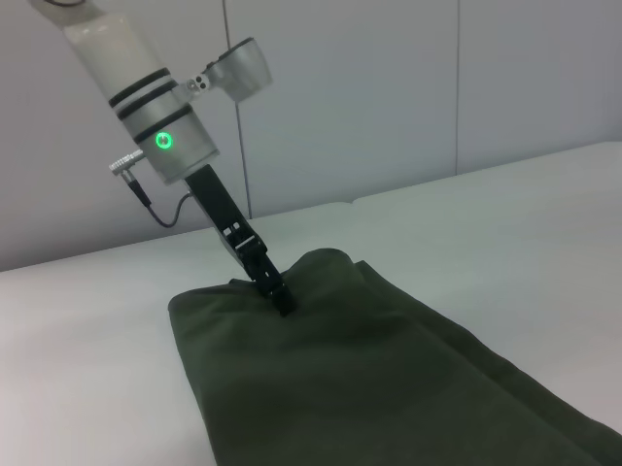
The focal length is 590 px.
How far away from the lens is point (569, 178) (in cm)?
95.7

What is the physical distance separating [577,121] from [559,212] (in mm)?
388

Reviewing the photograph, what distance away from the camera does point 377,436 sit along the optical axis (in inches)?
15.99

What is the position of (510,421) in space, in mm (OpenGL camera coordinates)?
(134, -129, -409)

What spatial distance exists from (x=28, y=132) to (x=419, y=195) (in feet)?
1.859

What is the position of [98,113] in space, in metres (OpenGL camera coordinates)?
(-0.291, 0.163, -0.793)

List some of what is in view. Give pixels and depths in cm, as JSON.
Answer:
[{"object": "shirt", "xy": [369, 389], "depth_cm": 45.7}]

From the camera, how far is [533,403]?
42.5 centimetres

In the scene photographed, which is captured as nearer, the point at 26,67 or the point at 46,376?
the point at 46,376

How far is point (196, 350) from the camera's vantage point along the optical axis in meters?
0.526

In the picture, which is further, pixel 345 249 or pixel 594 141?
pixel 594 141

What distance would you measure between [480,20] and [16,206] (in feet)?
2.489

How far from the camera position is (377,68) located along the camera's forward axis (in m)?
0.927

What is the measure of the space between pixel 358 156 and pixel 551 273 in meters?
0.411

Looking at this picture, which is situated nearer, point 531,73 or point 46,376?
point 46,376

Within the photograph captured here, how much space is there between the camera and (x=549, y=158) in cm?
108.0

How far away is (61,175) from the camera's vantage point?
0.800m

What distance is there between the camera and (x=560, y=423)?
15.90 inches
